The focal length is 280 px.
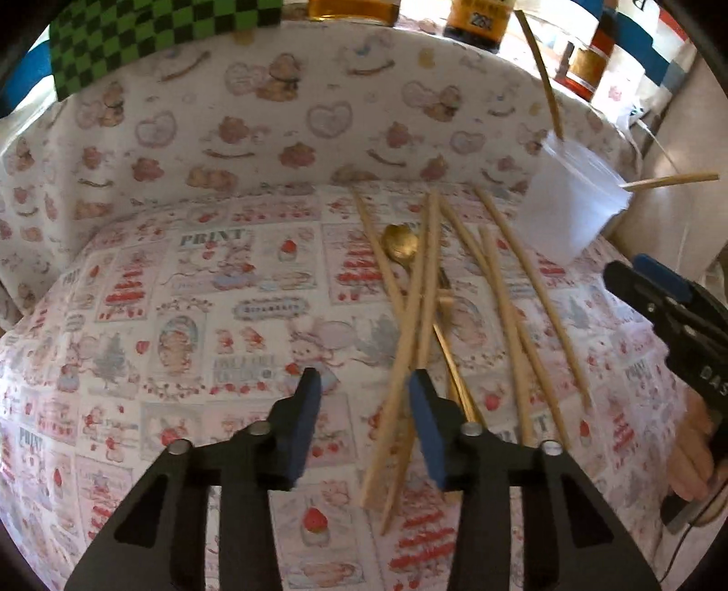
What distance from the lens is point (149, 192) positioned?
0.175 meters

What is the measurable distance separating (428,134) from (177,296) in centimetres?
23.4

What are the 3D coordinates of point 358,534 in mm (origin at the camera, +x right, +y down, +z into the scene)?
(-2, 105, 95)

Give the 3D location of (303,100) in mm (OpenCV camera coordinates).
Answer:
(-42, -145, 157)

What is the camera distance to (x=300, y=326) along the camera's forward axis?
15.2 centimetres

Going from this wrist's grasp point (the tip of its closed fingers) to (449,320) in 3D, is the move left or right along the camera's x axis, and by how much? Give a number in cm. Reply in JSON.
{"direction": "right", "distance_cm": 5.4}

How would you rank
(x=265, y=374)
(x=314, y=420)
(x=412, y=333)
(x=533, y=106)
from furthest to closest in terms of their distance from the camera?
(x=533, y=106) > (x=412, y=333) > (x=265, y=374) > (x=314, y=420)

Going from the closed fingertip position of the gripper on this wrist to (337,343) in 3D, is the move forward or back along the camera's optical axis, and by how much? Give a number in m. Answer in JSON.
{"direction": "forward", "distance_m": 0.019}

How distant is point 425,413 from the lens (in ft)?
0.294

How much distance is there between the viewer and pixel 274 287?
165 millimetres

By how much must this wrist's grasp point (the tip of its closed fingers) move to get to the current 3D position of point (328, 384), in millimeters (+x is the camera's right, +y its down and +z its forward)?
(-17, 6, 5)

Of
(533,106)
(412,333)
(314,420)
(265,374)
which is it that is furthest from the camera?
(533,106)

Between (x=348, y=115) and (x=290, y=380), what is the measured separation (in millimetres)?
189

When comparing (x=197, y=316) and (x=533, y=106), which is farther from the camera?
(x=533, y=106)

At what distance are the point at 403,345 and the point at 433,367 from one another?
2.1 centimetres

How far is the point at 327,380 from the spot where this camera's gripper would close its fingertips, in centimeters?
1.9

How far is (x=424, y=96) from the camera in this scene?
0.174 m

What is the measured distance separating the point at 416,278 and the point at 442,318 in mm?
31

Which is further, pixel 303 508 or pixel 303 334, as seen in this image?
pixel 303 334

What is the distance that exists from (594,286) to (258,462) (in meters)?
0.312

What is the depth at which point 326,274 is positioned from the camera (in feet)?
0.573

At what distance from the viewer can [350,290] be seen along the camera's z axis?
17.0 cm

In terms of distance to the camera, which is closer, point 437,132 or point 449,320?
point 449,320

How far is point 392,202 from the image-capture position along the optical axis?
0.228 m

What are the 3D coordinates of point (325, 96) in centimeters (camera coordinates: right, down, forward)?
(-2.7, -14.9, 15.9)

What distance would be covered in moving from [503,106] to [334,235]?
0.200 metres

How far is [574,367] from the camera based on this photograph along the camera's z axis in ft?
0.509
